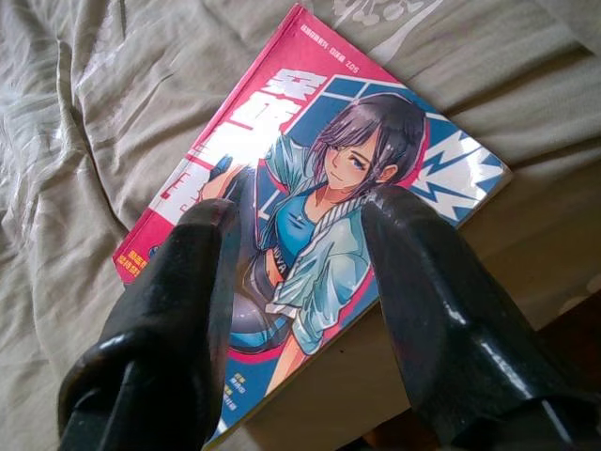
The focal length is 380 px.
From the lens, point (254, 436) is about 22.3 centimetres away.
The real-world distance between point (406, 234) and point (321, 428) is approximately 18.4 centimetres.
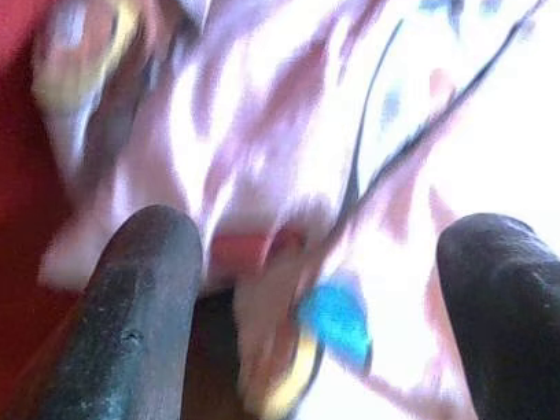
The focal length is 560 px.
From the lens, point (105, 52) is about 24.7 centimetres away.
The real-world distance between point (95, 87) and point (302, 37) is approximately 10.6 centimetres.
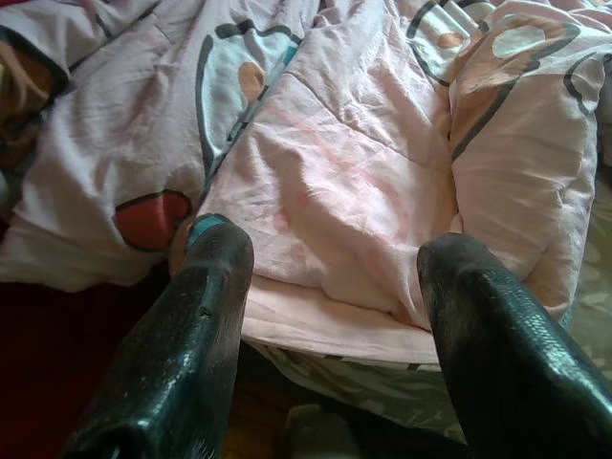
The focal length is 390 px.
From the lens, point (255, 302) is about 27.5 centimetres away.
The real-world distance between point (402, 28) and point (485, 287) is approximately 47.6 centimetres.
